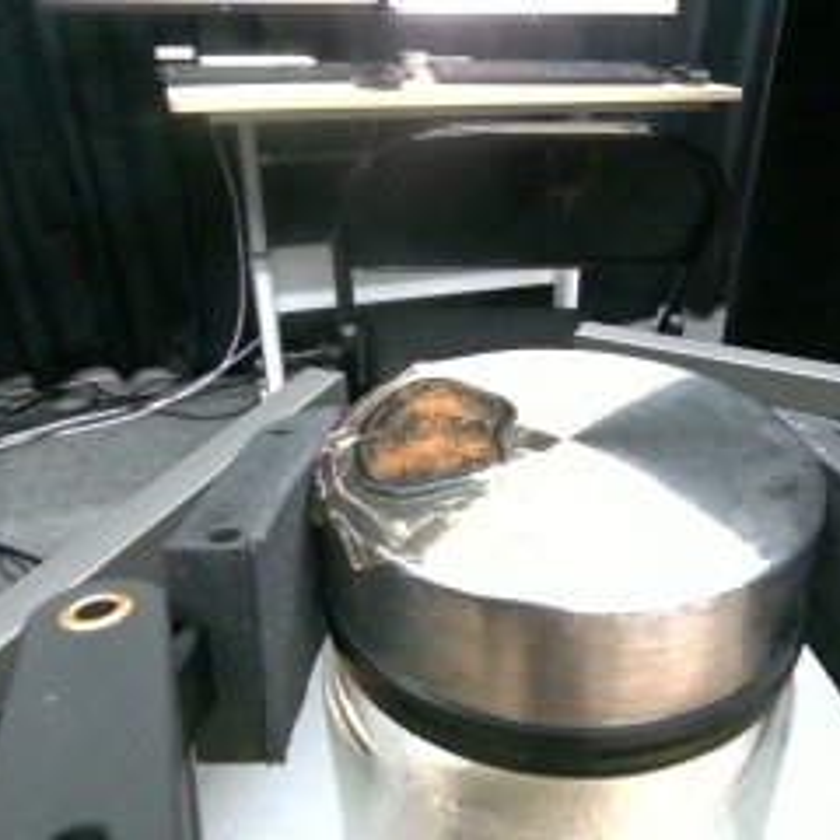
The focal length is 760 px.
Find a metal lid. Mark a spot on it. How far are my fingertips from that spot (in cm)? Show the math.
Where the fingertips would meet: at (540, 471), depth ≈ 11.4 cm
Metal lid: at (572, 498), depth ≈ 7.8 cm
Forward = object depth - fingertip depth = 7.8 - 11.4 = -3.6 cm
Right of the fingertips ≈ 0.0 cm
Down from the fingertips ≈ 0.0 cm
Straight-line distance = sqrt(forward^2 + right^2 + down^2) = sqrt((-3.6)^2 + 0.0^2 + 0.0^2) = 3.6 cm
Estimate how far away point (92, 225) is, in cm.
183.3
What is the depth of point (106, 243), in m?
1.84
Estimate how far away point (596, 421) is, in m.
0.09
